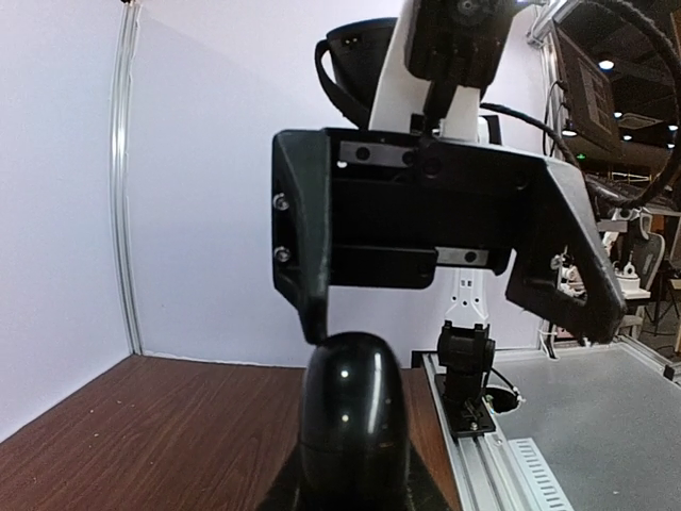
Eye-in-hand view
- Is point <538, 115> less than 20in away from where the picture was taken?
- No
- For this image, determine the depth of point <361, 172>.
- ~5.8in
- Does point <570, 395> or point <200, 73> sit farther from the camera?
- Point <200, 73>
